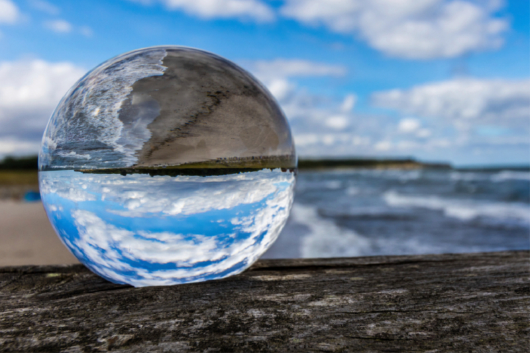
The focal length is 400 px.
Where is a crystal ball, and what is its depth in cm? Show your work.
Position in the image: (166, 167)
Edges: (39, 177), (295, 159)
Size in pixels = sqrt((295 - 39)^2 + (177 - 159)^2) = 257 px
Actual size: about 8.0 cm
Distance from the camera = focal length * actual size / size in pixels = 400 * 8.0 / 257 = 12.5 cm
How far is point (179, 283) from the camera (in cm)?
13.9
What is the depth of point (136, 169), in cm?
11.7
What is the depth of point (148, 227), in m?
0.12
